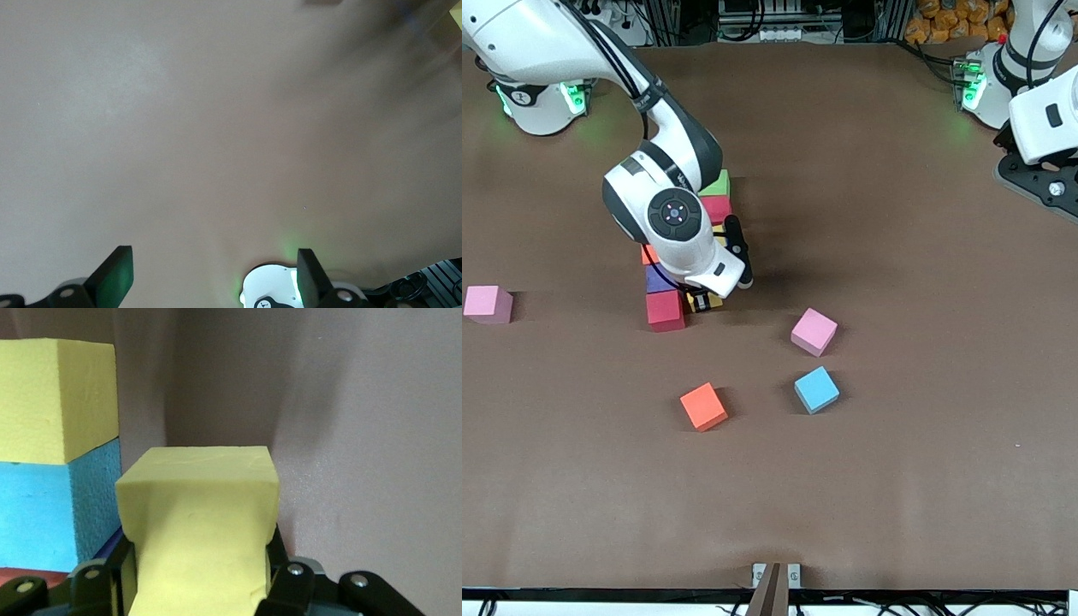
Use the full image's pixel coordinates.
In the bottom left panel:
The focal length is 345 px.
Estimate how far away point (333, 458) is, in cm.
20.7
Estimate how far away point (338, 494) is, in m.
0.21
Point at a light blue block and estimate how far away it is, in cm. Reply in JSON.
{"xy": [27, 513], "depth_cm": 17.1}
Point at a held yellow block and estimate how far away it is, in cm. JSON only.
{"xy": [196, 532], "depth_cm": 13.2}
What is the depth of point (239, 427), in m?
0.21
